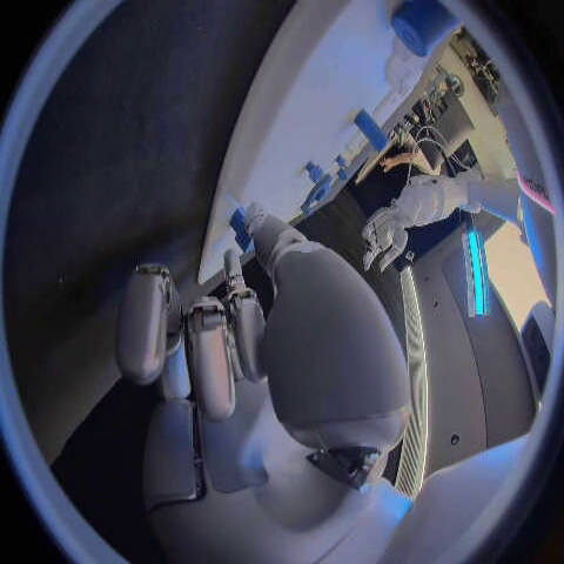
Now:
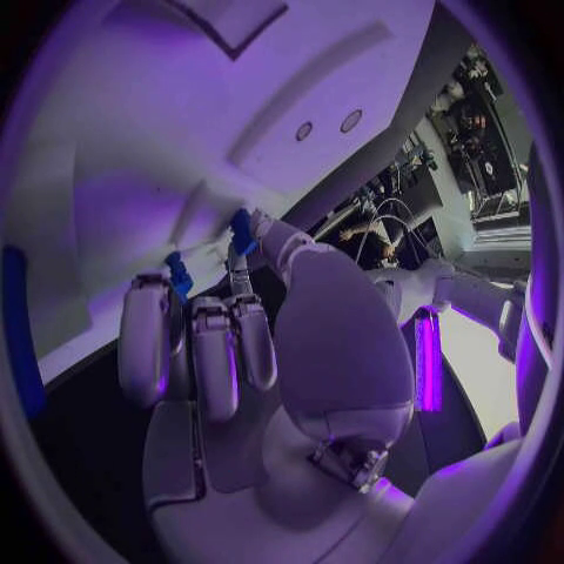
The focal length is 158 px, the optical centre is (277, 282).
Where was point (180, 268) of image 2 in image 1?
[342, 161]
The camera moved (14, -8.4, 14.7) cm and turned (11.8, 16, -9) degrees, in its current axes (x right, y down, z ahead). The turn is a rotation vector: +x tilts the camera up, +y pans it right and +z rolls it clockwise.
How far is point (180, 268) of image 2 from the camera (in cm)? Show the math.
In image 1: (342, 161)
Lens distortion: too large to triangulate
Estimated depth ≈ 11.8 cm
